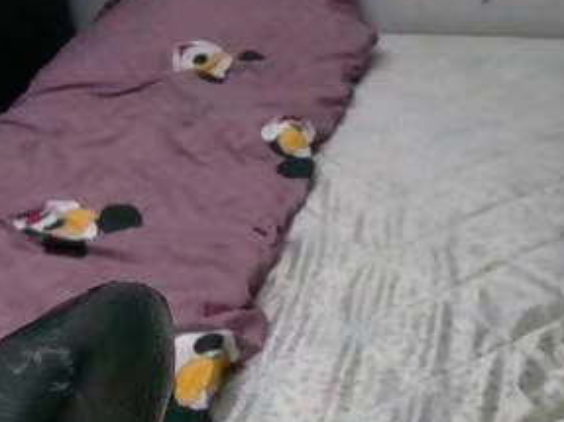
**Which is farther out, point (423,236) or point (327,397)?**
Point (423,236)

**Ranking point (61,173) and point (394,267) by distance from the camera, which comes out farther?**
Point (61,173)

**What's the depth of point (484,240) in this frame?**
81.9 centimetres

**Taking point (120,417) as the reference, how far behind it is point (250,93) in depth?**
104.2 centimetres

